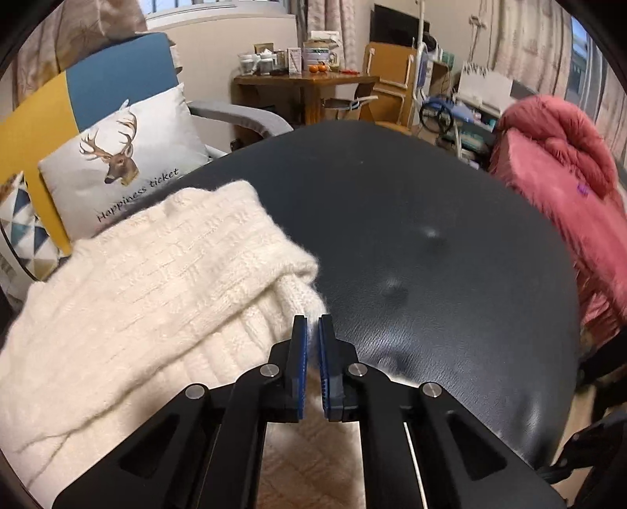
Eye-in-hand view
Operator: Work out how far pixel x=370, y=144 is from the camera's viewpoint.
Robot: 0.35 m.
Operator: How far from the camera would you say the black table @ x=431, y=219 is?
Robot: 0.23 m.
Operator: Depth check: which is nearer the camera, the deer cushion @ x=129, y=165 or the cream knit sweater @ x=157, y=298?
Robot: The cream knit sweater.
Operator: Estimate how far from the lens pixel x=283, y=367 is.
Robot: 0.09 m.
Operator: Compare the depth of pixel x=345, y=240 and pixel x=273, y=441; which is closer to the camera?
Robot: Pixel x=273, y=441.
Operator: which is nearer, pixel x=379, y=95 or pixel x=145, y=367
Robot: Pixel x=145, y=367.
